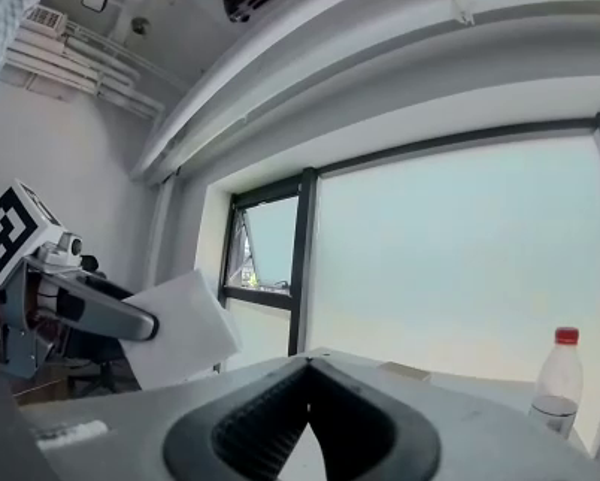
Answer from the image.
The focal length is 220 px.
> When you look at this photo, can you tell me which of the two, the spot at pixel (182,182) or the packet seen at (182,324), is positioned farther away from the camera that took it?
My answer is the spot at pixel (182,182).
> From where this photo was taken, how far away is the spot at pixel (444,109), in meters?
Maybe 0.787 m.
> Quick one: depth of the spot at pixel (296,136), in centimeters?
Roughly 123.0 cm from the viewpoint.
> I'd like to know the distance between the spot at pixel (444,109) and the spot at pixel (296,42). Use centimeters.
They're about 73.7 cm apart.
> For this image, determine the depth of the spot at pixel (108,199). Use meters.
That's 2.007 m.
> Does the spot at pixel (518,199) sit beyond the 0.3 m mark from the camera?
Yes
